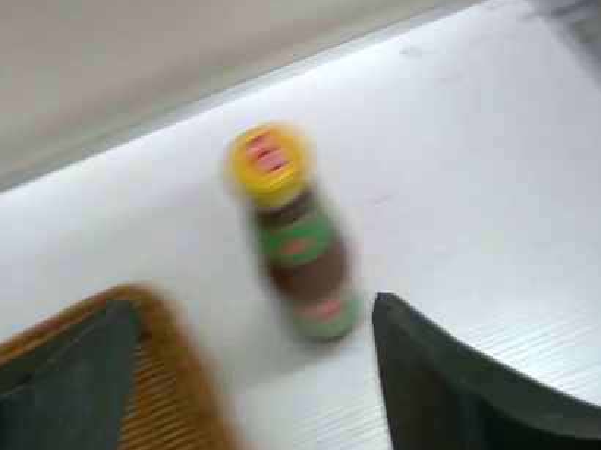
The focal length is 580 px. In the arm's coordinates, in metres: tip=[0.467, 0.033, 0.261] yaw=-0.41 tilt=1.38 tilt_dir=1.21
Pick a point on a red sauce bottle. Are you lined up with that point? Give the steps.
Red sauce bottle: at (304, 263)
Going straight down, the gripper lands at: (355, 449)
Error right in the image ≈ -0.005 m
Error up in the image ≈ 0.065 m
Image right, in the arm's axes = (cos(yaw), sin(yaw)) = (cos(-0.41), sin(-0.41)) = (0.917, -0.399)
Image up, in the arm's axes = (-sin(yaw), cos(yaw)) = (0.399, 0.917)
Move = error right × image right + error up × image up = -0.005 × (0.917, -0.399) + 0.065 × (0.399, 0.917) = (0.021, 0.062) m
Goal = tip + move = (0.467, 0.033) + (0.021, 0.062) = (0.488, 0.095) m
Distance to move = √(0.021² + 0.062²) = 0.065 m
Lined up (within 0.02 m)? 0.065 ≥ 0.02, so no
